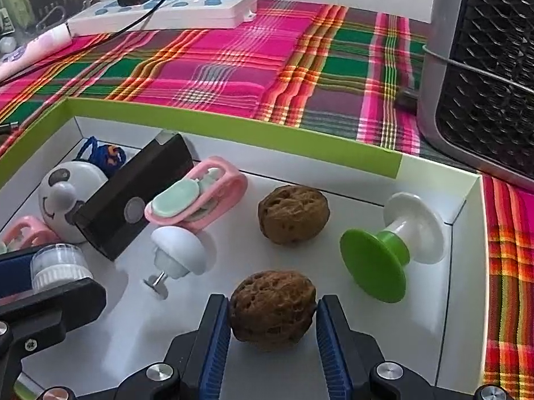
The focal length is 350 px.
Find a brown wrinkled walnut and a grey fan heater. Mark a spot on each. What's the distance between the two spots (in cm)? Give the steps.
Brown wrinkled walnut: pixel (270, 312), depth ≈ 10.7 cm
Grey fan heater: pixel (529, 49), depth ≈ 11.5 cm
Difference across the image ≈ 16.1 cm
Depth difference = 11.5 - 10.7 = 0.8 cm
Distance = √(difference across the image² + depth difference²) = √(16.1² + 0.8²) = 16.1 cm
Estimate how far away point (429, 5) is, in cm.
38.0
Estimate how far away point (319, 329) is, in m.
0.111
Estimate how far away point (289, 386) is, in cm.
11.6
